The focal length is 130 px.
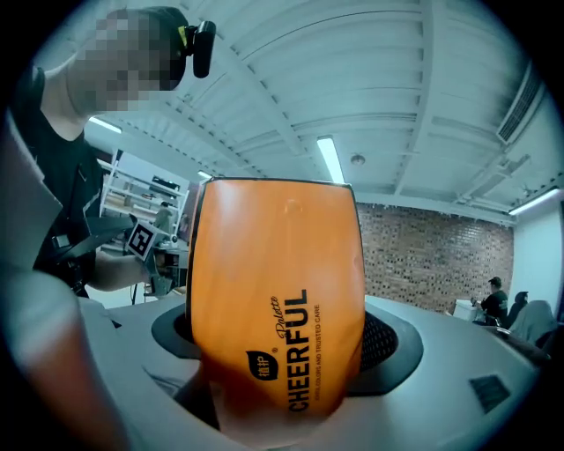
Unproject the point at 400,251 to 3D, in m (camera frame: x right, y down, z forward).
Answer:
(3.106, 0.682, 2.614)

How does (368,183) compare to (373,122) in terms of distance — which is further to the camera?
(368,183)

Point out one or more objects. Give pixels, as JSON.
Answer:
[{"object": "pack", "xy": [278, 299]}]

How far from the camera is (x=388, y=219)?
2923 millimetres

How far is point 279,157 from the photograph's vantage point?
3425 mm

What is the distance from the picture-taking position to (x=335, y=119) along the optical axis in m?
1.796

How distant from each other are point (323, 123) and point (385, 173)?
1.985m

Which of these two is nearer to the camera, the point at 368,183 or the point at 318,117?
the point at 318,117

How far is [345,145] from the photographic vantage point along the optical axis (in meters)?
2.288

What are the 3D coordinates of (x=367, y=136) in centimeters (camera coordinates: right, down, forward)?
(162.6, -157.8, 188.4)

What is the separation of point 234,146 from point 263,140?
0.987m

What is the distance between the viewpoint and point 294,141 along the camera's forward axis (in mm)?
2463

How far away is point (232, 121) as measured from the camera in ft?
8.161

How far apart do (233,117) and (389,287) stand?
17.867 ft

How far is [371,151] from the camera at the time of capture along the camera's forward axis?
2.167 meters

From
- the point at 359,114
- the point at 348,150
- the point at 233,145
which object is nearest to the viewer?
the point at 359,114

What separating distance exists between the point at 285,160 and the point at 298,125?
4.337 feet

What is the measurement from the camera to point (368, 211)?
10.633 feet
